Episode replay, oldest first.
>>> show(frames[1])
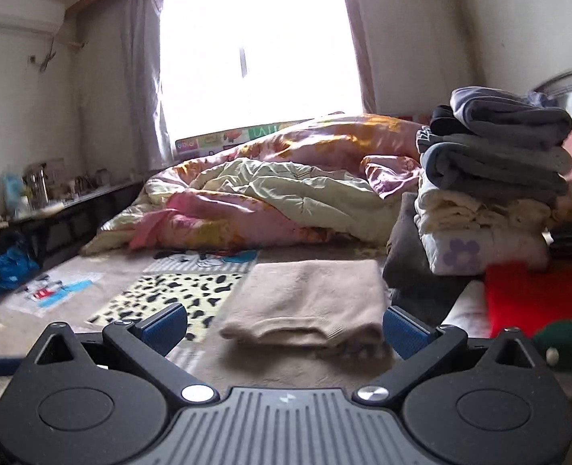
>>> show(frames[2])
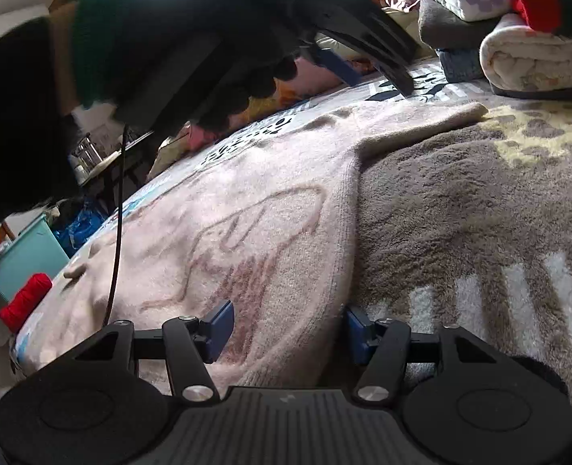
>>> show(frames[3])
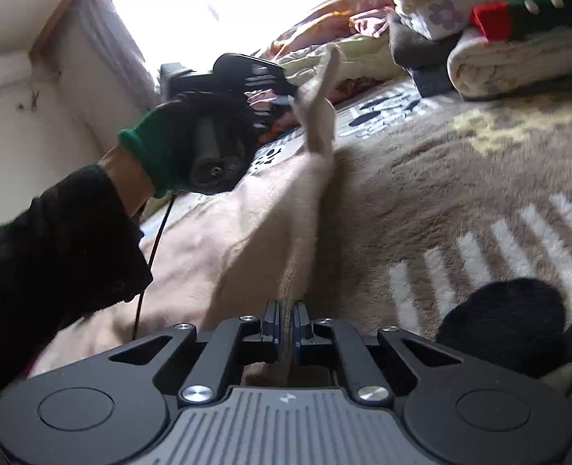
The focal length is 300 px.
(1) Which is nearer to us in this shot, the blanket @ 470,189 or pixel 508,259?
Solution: pixel 508,259
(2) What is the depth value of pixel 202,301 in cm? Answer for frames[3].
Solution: around 27.5 cm
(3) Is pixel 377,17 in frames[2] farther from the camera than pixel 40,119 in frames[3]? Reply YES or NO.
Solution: NO
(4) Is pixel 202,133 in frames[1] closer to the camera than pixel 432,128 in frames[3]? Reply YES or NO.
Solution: NO
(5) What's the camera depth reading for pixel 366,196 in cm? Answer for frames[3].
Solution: around 26.4 cm
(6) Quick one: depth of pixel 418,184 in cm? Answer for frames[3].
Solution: around 22.7 cm
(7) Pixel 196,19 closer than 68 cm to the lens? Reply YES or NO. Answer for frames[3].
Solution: NO
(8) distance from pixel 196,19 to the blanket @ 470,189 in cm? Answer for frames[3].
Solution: around 213.7 cm
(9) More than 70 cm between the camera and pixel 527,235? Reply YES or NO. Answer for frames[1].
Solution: NO
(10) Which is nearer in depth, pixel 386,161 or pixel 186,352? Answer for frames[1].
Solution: pixel 186,352
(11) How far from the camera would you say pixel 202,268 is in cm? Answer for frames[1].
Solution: around 75.9 cm
